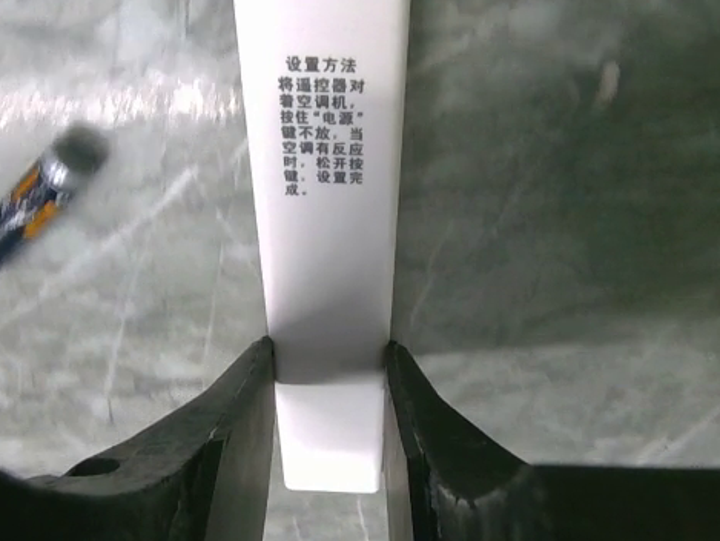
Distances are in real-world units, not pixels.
<question>If I drew a straight line from the point at column 502, row 388 to the point at column 396, row 363, how long would it be? A rough figure will do. Don't use digits.</question>
<answer>Five centimetres.</answer>
<question>please estimate depth for the point at column 188, row 386
A rough figure will do. Don't use digits.</question>
<answer>Sixteen centimetres.</answer>
<question>Which has the larger depth value, the point at column 502, row 388 or the point at column 270, row 80?</question>
<answer>The point at column 502, row 388.</answer>
<question>The point at column 108, row 540 — depth? A rough figure will do. Don't use digits.</question>
<answer>Five centimetres.</answer>
<question>Estimate how far from the lens the point at column 396, row 363 is. A rough figure will do. Don't use digits.</question>
<answer>Twelve centimetres.</answer>
